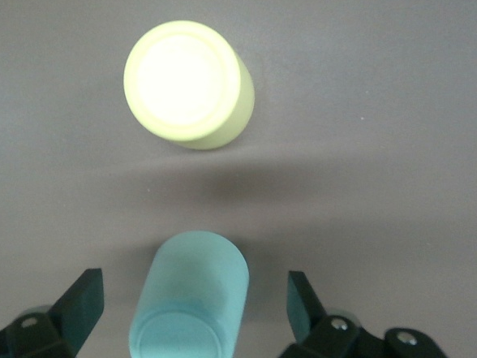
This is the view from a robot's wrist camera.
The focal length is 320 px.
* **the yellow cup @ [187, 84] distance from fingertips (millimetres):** 99
